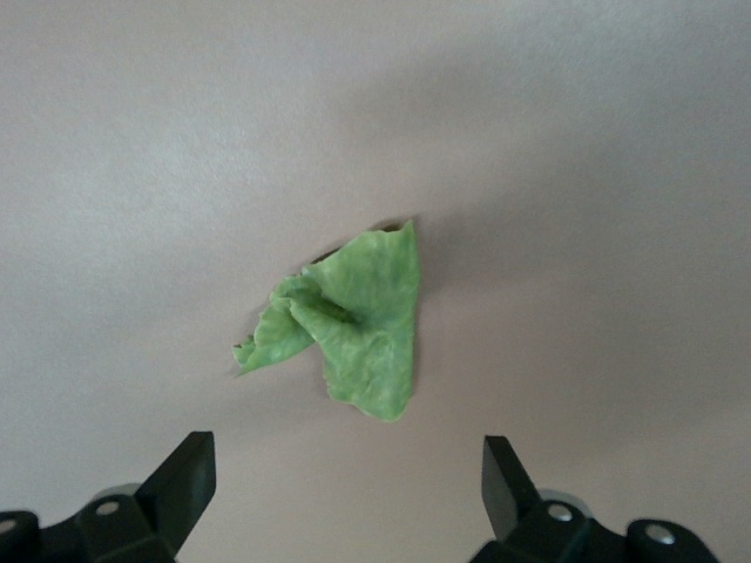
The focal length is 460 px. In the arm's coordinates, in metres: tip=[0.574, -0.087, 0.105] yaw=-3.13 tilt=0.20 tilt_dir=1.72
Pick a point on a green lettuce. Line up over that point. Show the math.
Green lettuce: pixel (350, 302)
Going straight down, the gripper lands at: (355, 353)
Gap right in the picture ≈ -0.002 m
Gap up in the picture ≈ 0.029 m
Picture right, in the arm's axes = (cos(yaw), sin(yaw)) = (cos(-3.13), sin(-3.13)) = (-1.000, -0.012)
Picture up, in the arm's axes = (-sin(yaw), cos(yaw)) = (0.012, -1.000)
Move = gap right * picture right + gap up * picture up = -0.002 * (-1.000, -0.012) + 0.029 * (0.012, -1.000) = (0.002, -0.029) m
Target = tip + move = (0.574, -0.087) + (0.002, -0.029) = (0.576, -0.116) m
Distance to move = sqrt(0.002^2 + (-0.029)^2) = 0.029 m
Lined up before moving (within 0.02 m)? 0.029 >= 0.02, so no
